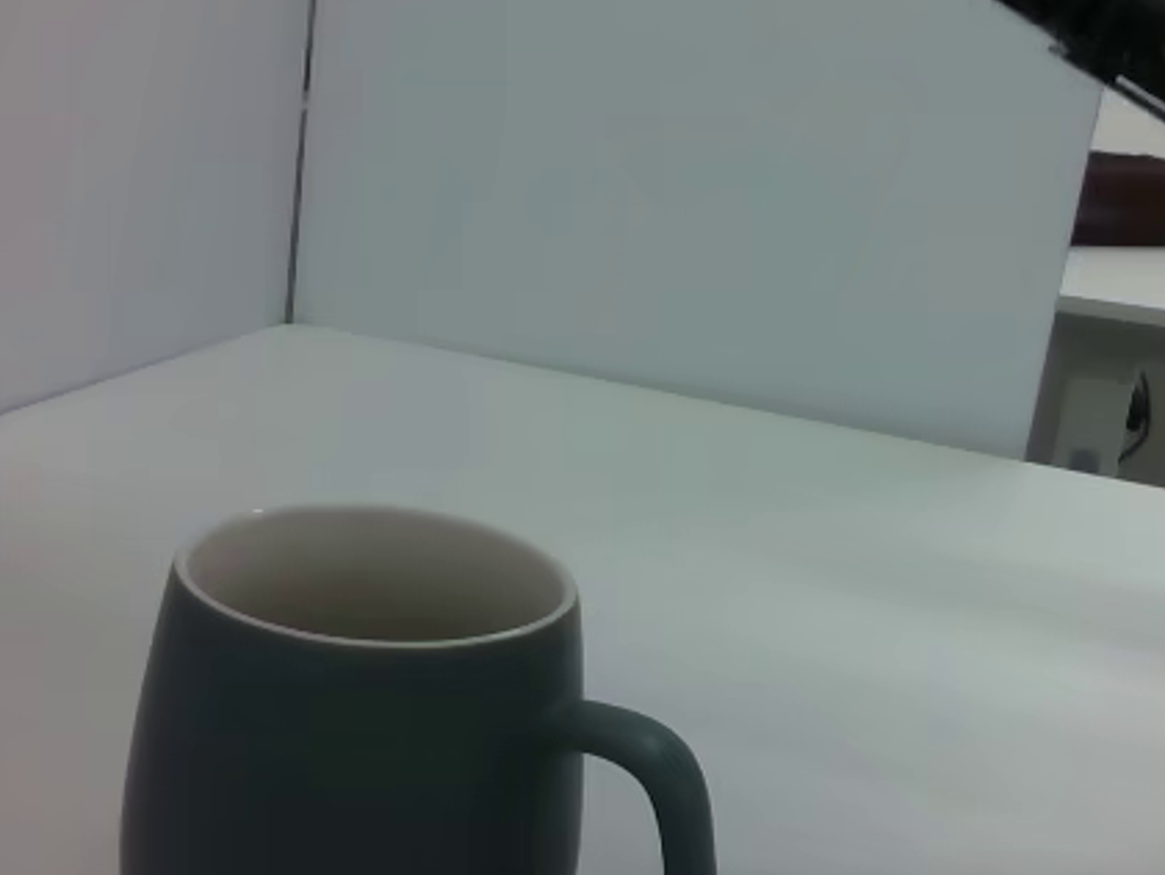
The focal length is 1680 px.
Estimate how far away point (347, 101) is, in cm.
89.6
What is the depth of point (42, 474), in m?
0.637
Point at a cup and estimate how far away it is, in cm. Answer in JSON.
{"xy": [366, 721], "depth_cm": 29.8}
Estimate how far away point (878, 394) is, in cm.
84.4
